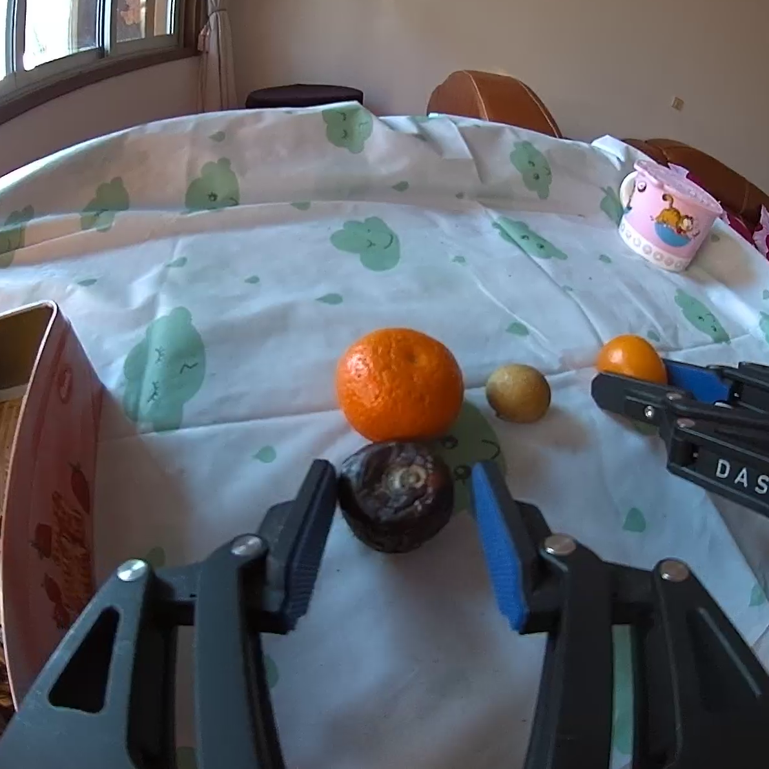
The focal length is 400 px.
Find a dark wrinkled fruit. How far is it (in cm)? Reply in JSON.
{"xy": [397, 498], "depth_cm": 11.1}
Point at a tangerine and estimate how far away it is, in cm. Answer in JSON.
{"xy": [398, 383], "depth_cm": 13.0}
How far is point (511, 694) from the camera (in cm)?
9.0
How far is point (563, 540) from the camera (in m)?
0.08
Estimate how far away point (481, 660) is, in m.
0.10
